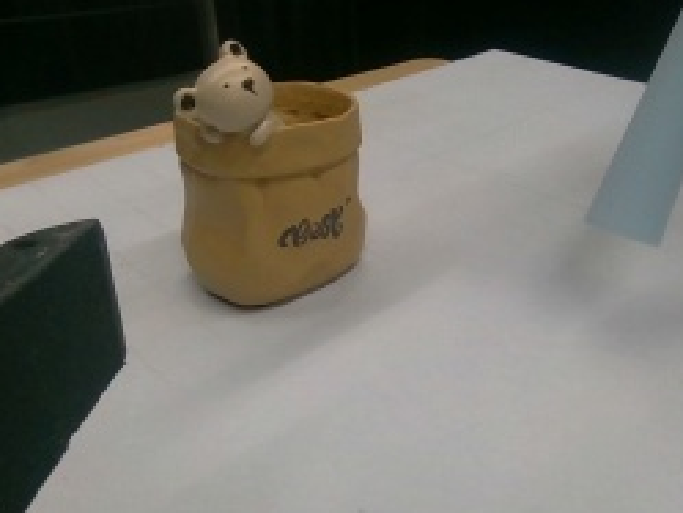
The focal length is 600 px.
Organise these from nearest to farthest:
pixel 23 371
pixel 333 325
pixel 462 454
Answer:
pixel 23 371 → pixel 462 454 → pixel 333 325

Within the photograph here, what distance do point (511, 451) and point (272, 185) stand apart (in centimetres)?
13.1

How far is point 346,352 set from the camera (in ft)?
0.771

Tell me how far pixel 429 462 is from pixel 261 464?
0.053 m

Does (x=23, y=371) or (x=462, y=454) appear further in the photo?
(x=462, y=454)

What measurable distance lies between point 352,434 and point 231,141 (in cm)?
11.5

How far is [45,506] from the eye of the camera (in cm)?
18.0

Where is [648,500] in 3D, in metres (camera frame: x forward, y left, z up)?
(0.170, -0.093, -0.074)

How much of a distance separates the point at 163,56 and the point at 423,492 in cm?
183.6

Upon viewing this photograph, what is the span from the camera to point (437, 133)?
0.447 m

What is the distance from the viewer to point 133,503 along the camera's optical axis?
7.06 inches

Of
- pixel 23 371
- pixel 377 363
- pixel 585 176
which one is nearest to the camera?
pixel 23 371

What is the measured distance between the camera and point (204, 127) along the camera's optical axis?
8.80 inches

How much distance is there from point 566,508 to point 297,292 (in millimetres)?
141

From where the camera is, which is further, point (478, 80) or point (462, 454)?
point (478, 80)

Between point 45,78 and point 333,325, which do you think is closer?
point 333,325

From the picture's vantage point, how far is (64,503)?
0.593 feet

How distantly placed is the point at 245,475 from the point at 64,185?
0.275 m

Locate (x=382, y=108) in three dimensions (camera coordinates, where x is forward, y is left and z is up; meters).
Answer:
(0.502, -0.035, 0.123)

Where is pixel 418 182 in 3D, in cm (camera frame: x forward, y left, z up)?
(37.4, -4.9, 4.6)

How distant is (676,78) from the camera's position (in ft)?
0.727

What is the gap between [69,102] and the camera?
1655mm

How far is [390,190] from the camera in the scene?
364mm
